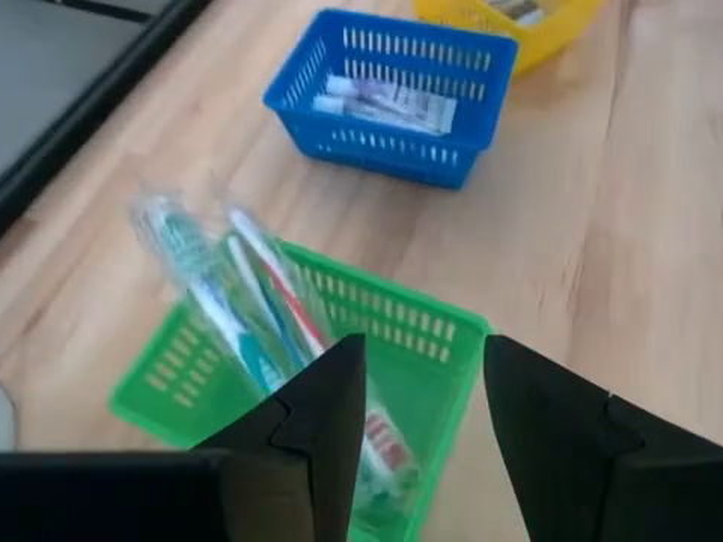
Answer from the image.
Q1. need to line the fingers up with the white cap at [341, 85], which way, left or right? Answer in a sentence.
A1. The white cap at [341, 85] is positioned to the gripper's left.

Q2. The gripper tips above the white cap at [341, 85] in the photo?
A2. No.

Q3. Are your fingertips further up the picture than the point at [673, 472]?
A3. Yes.

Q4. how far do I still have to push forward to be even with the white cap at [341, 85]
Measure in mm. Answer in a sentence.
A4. Along the tool axis, the white cap at [341, 85] sits beyond the tool tip by 309 mm.

